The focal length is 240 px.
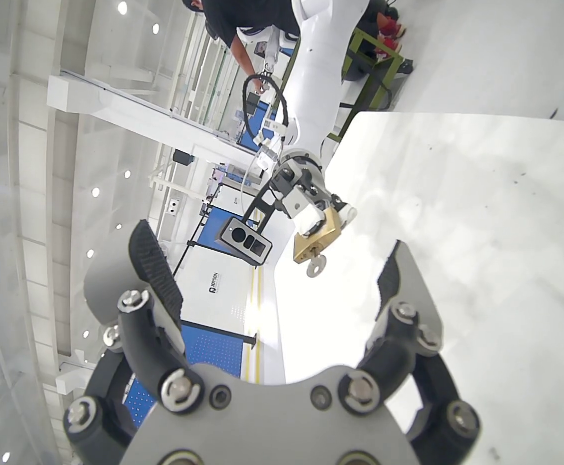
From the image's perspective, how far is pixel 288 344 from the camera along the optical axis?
570 millimetres

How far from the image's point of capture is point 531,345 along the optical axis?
0.179m

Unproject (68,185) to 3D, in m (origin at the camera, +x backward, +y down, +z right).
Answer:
(-3.327, -0.695, -3.161)

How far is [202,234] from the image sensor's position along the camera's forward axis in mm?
3818

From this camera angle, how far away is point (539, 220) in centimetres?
20.4

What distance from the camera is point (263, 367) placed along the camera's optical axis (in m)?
2.208

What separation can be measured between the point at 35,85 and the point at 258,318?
11.965ft

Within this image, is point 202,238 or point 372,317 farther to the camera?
point 202,238

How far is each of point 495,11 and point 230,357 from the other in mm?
3136

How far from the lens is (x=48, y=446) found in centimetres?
423.1

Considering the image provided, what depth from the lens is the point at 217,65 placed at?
4.484 metres

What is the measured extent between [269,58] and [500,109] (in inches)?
70.43

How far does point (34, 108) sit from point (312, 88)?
372.2 cm

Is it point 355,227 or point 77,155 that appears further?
point 77,155

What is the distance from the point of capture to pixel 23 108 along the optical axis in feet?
7.773

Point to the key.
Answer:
[316,266]

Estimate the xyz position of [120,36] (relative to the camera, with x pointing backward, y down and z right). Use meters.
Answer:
(-3.091, -2.776, -2.290)

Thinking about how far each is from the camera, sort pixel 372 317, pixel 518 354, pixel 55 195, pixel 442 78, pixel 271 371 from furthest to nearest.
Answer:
pixel 55 195 → pixel 271 371 → pixel 442 78 → pixel 372 317 → pixel 518 354
